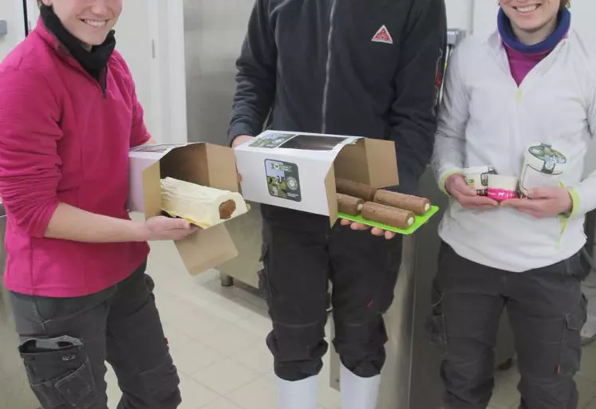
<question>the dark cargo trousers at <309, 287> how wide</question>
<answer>approximately 1.4ft</answer>
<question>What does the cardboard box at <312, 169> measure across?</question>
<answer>approximately 0.7ft</answer>
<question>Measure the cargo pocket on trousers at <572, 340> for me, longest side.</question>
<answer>approximately 0.8ft</answer>
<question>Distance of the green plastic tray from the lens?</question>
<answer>approximately 9.1ft</answer>
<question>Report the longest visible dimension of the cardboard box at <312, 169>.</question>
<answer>approximately 1.5ft</answer>
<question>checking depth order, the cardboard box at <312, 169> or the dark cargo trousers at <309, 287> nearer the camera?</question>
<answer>the cardboard box</answer>
